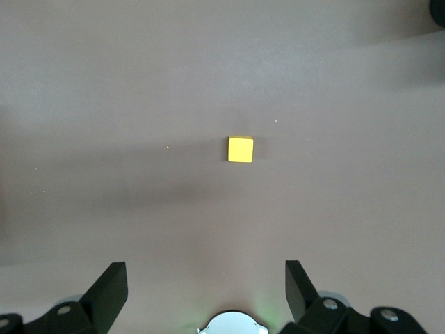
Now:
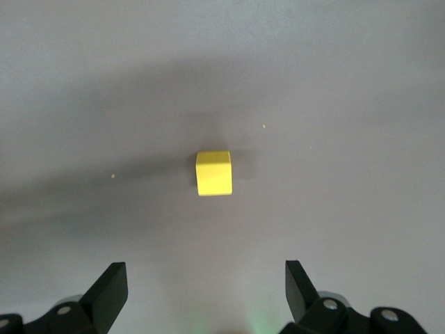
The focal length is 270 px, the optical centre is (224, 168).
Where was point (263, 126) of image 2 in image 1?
[275, 121]
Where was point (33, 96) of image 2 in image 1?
[127, 86]
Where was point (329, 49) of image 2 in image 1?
[320, 74]
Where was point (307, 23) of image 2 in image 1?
[307, 57]
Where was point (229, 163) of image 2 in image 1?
[251, 139]
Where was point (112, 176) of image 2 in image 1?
[166, 147]
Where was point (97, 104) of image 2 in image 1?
[167, 95]
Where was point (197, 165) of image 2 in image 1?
[230, 139]
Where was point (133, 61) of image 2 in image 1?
[196, 70]
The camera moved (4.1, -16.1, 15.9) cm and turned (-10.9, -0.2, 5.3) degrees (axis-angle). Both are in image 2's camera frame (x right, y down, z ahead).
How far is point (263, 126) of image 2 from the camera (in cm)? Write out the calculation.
In image 1: (275, 121)
Lens distortion: small
Without the rotation = (275, 121) rotated by (10.9, 0.2, -5.3) degrees = (272, 61)
Disparity in y = 61 - 126 = -65 px
Pixels from centre = 61 - 168 = -107 px
Depth = (focal length * move down - pixels from centre * move ahead) / disparity = (270 * (-16.1) - (-107) * 15.9) / (-65) = (-4347 - (-1701.3)) / (-65) = -2645.7 / (-65) = 40.7 cm
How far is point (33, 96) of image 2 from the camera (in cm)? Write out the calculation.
In image 1: (127, 86)
Lens distortion: small
Without the rotation = (127, 86) rotated by (10.9, 0.2, -5.3) degrees = (110, 36)
Disparity in x = 110 - 33 = 77 px
Pixels from centre = 110 - 224 = -114 px
Depth = (focal length * move right - pixels from centre * move ahead) / disparity = (270 * 4.1 - (-114) * 15.9) / 77 = (1107 - (-1812.6)) / 77 = 2919.6 / 77 = 37.9 cm
